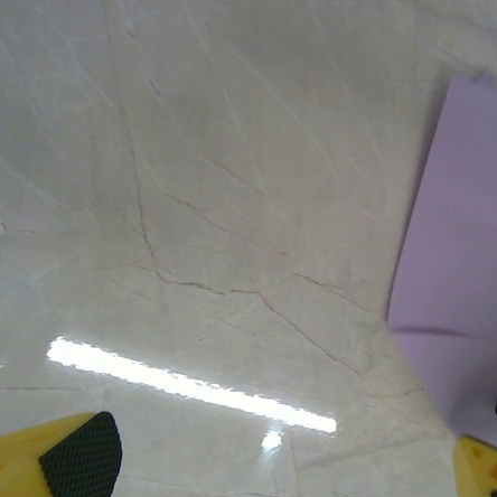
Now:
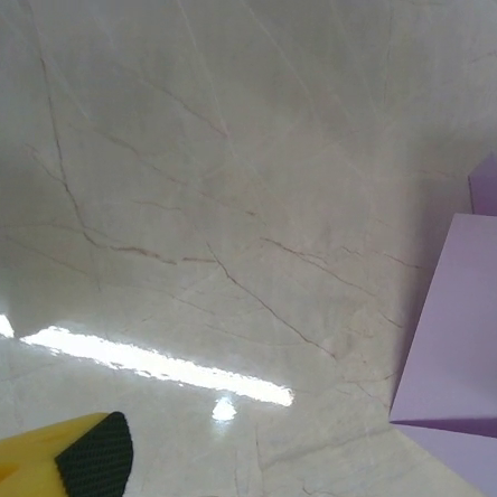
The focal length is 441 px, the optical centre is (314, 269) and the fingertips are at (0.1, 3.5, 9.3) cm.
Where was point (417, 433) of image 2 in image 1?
[436, 445]
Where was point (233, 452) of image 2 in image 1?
[272, 455]
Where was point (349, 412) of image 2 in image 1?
[374, 423]
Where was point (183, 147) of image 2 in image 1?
[230, 204]
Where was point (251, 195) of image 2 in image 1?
[284, 239]
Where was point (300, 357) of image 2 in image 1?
[328, 373]
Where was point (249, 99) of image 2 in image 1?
[281, 165]
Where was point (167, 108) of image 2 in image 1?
[219, 176]
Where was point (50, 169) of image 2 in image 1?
[134, 225]
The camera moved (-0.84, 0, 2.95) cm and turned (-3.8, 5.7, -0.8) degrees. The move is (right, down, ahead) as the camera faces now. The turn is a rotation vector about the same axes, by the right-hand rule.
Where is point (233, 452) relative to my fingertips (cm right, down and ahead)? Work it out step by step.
In image 1: (272, 455)
Lens distortion: small
With the camera's turn undone = (272, 455) rotated by (3.8, -5.7, 0.8) degrees = (226, 423)
Shift in y = 423 - 452 = -29 px
Pixels from centre = 423 - 269 = 154 px
Depth = (focal length * move down - pixels from centre * move ahead) / shift = (441 * 0 - 154 * 2.95) / (-29) = (0 - 454.3) / (-29) = -454.3 / (-29) = 15.7 cm
Right of the camera = (x - centre x) * depth / focal length = (233 - 314) * 15.7 / 441 = -2.9 cm
Down from the camera = (y - centre y) * depth / focal length = (452 - 269) * 15.7 / 441 = 6.5 cm
Offset = (right, down, depth) - fingertips = (-2.9, 6.5, 15.7) - (0.1, 3.5, 9.3) = (-3.0, 3.0, 6.4) cm
Between the fingers? no
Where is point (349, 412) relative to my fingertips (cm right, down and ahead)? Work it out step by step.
In image 1: (374, 423)
Lens distortion: small
With the camera's turn undone = (374, 423) rotated by (3.8, -5.7, 0.8) degrees = (327, 390)
Shift in x = 327 - 349 = -22 px
Pixels from centre = 327 - 314 = 13 px
Depth = (focal length * move right - pixels from centre * move ahead) / shift = (441 * (-0.84) - 13 * 2.95) / (-22) = (-370.44 - 38.35) / (-22) = -408.79 / (-22) = 18.6 cm
Right of the camera = (x - centre x) * depth / focal length = (349 - 314) * 18.6 / 441 = 1.5 cm
Down from the camera = (y - centre y) * depth / focal length = (412 - 269) * 18.6 / 441 = 6.0 cm
Offset = (right, down, depth) - fingertips = (1.5, 6.0, 18.6) - (0.1, 3.5, 9.3) = (1.4, 2.5, 9.3) cm
Between the fingers? no
